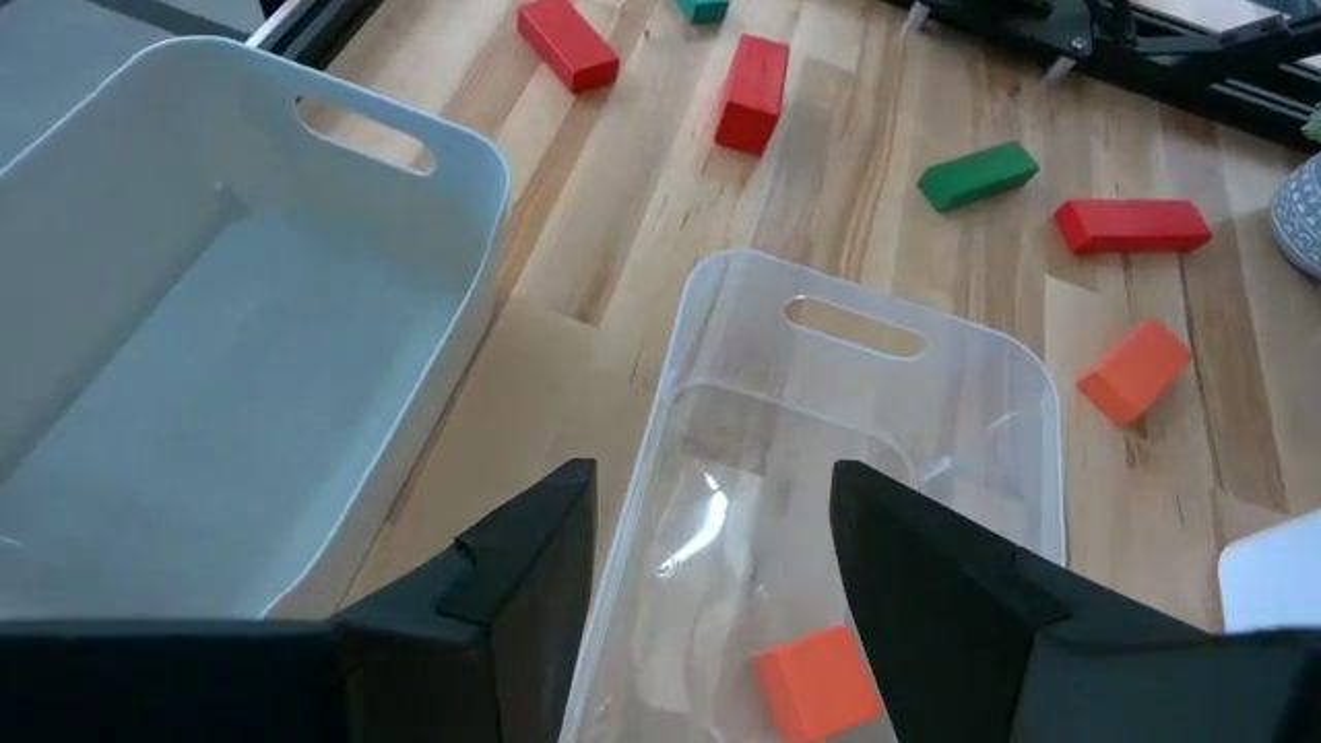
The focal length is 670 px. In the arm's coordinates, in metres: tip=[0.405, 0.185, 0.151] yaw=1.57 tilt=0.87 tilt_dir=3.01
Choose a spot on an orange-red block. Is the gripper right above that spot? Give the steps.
Orange-red block: at (820, 677)
Going straight down, the gripper lands at: (626, 638)
Error right in the picture: about 0.063 m
Error up in the picture: about -0.016 m
Picture right, in the arm's axes = (cos(yaw), sin(yaw)) = (cos(1.57), sin(1.57)) = (0.001, 1.000)
Picture up, in the arm's axes = (-sin(yaw), cos(yaw)) = (-1.000, 0.001)
Move = error right * picture right + error up * picture up = 0.063 * (0.001, 1.000) + (-0.016) * (-1.000, 0.001) = (0.016, 0.063) m
Target = tip + move = (0.405, 0.185) + (0.016, 0.063) = (0.421, 0.248) m
Length of the move = sqrt(0.016^2 + 0.063^2) = 0.065 m
Lined up (within 0.02 m)? 0.065 >= 0.02, so no
